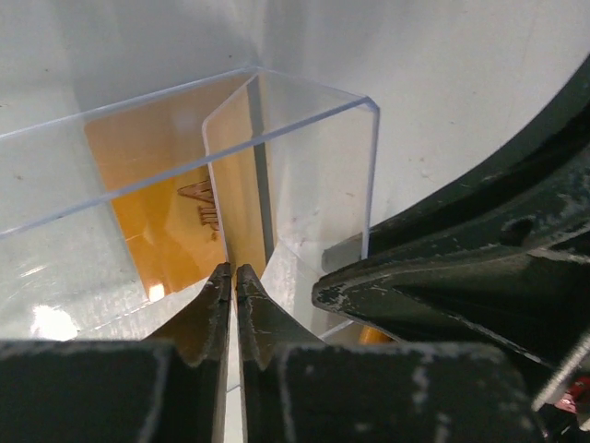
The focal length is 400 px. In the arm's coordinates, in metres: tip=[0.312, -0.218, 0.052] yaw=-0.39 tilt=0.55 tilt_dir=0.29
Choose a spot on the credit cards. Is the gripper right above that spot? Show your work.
Credit cards: pixel (163, 226)
Spot straight below the gripper: (221, 255)
Error right in the picture ≈ -0.019 m
Error up in the picture ≈ 0.012 m
Picture right, in the arm's axes = (cos(yaw), sin(yaw)) = (cos(-0.39), sin(-0.39)) = (0.925, -0.380)
Picture up, in the arm's axes = (-sin(yaw), cos(yaw)) = (0.380, 0.925)
Move = error right × picture right + error up × picture up = -0.019 × (0.925, -0.380) + 0.012 × (0.380, 0.925) = (-0.013, 0.018) m
Target = tip + move = (0.312, -0.218) + (-0.013, 0.018) = (0.299, -0.200) m
Length of the move = √((-0.013)² + 0.018²) = 0.022 m
Lined up (within 0.02 m)? 0.022 ≥ 0.02, so no
